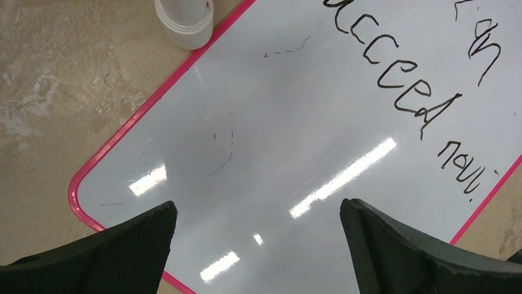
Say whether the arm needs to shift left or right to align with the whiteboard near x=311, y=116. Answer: Right
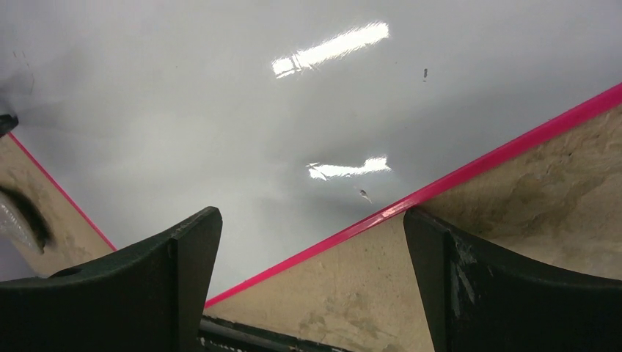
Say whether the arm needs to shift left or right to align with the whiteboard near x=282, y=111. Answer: Left
